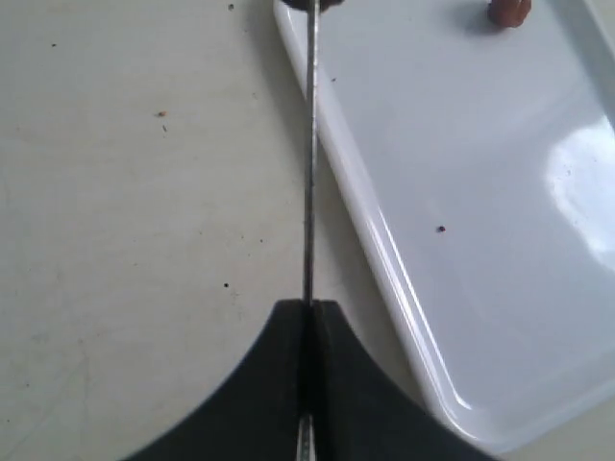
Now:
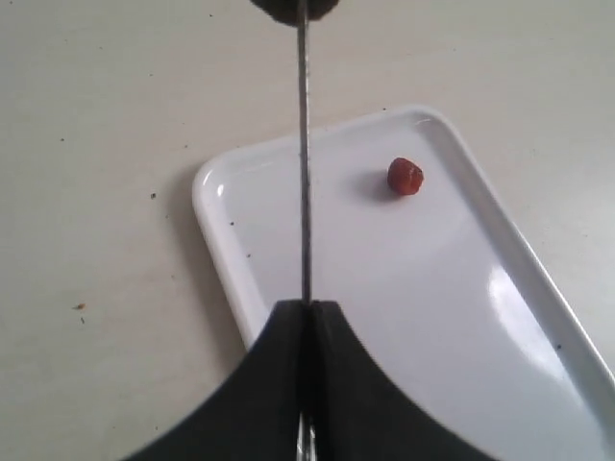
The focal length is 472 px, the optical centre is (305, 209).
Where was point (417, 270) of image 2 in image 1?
[514, 111]
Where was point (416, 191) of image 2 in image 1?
[520, 23]
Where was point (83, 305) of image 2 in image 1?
[163, 113]
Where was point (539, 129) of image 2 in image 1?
out of view
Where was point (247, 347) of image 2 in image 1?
[333, 170]
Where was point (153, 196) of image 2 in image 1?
[230, 7]
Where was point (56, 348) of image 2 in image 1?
[138, 152]
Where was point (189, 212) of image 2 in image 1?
[270, 28]
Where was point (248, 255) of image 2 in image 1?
[333, 79]
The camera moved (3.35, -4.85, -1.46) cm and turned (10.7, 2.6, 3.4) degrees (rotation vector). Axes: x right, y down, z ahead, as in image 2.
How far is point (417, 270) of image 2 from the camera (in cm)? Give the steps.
Same point in image 1: (514, 111)
Lens distortion: small
Corrected for the turn = (514, 111) rotated by (-10.7, -2.6, -3.4) degrees = (481, 190)
Shift in y = 190 − 270 = -80 px
Pixels from centre = 190 − 209 = -19 px
Depth = (focal length × move down − pixels from centre × move ahead) / shift = (472 × (-4.85) − (-19) × (-1.46)) / (-80) = (-2289.2 − 27.74) / (-80) = -2316.94 / (-80) = 29.0 cm
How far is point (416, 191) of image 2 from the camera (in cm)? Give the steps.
Same point in image 1: (520, 23)
Lens distortion: small
Corrected for the turn = (520, 23) rotated by (-10.7, -2.6, -3.4) degrees = (476, 111)
Shift in y = 111 − 191 = -80 px
Pixels from centre = 111 − 209 = -98 px
Depth = (focal length × move down − pixels from centre × move ahead) / shift = (472 × (-4.85) − (-98) × (-1.46)) / (-80) = (-2289.2 − 143.08) / (-80) = -2432.28 / (-80) = 30.4 cm
